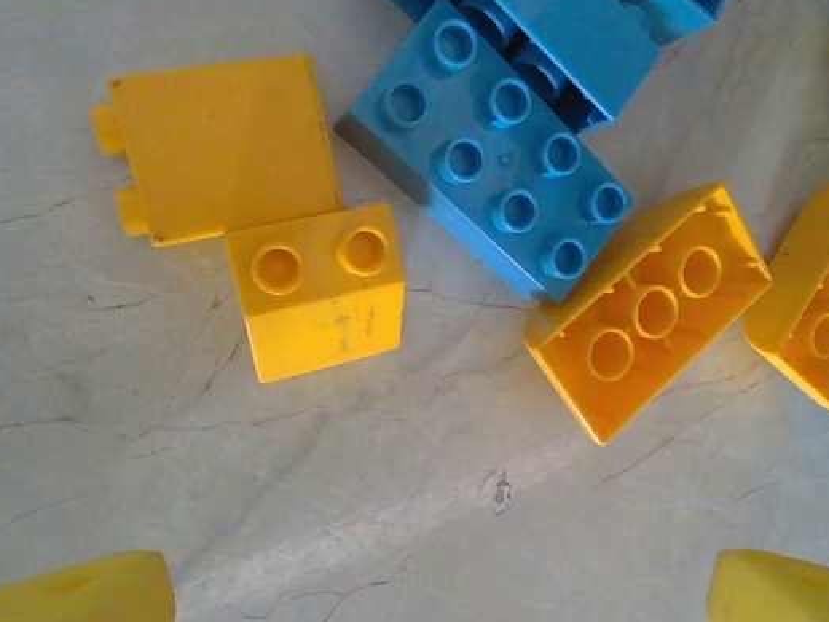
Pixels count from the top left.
<question>What distance separates the yellow brick at (319,279) from the camera?</question>
<answer>approximately 0.12m</answer>
<question>Tell me if the yellow brick at (319,279) would slide into a 0.02m opening without touching the sides. Write 1 for yes and 0 for no.</question>
<answer>0</answer>
<question>Work out how far the blue brick at (552,18) is from the camera's viewpoint.</question>
<answer>approximately 0.12m</answer>
<question>What distance is the blue lego at (456,129) from the camera at?</question>
<answer>approximately 0.13m</answer>
